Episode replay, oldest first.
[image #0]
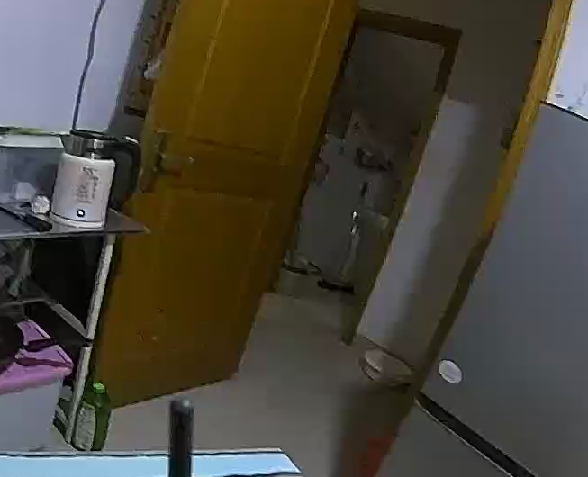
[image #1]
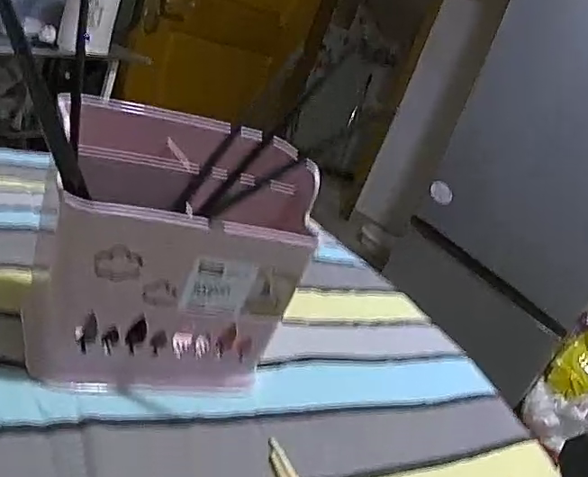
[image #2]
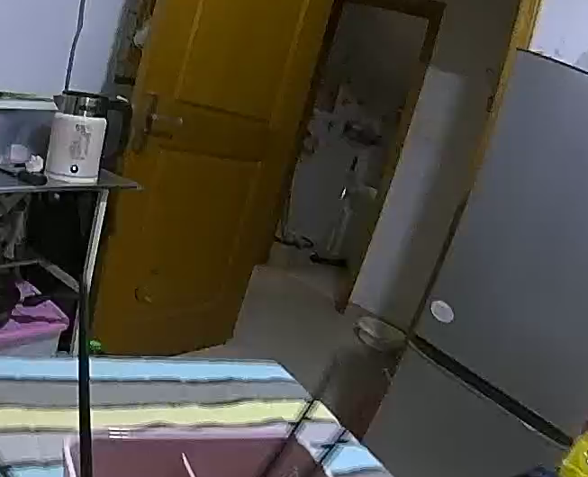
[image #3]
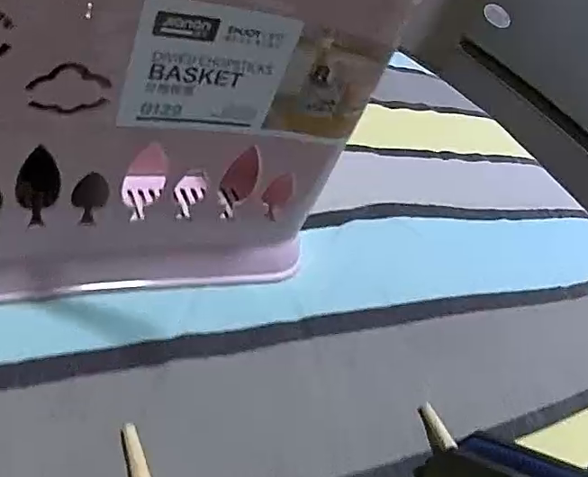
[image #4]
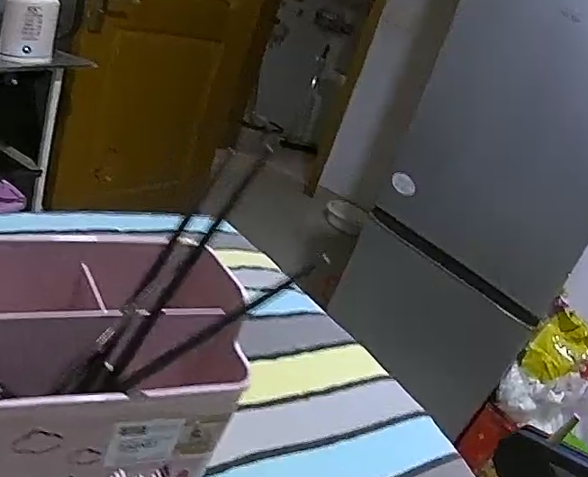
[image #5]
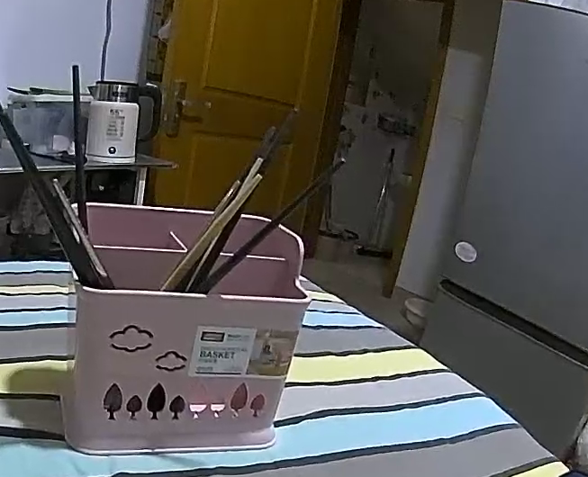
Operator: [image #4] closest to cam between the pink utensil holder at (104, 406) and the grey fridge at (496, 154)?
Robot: The pink utensil holder, I think.
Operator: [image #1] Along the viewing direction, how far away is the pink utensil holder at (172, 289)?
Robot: Depth: 0.3 m.
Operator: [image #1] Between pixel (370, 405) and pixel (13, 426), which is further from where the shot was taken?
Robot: That's pixel (370, 405).
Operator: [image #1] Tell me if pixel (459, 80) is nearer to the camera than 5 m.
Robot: Yes
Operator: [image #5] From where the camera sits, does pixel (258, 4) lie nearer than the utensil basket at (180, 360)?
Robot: No
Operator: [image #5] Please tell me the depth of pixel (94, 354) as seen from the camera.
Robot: Roughly 0.3 m.
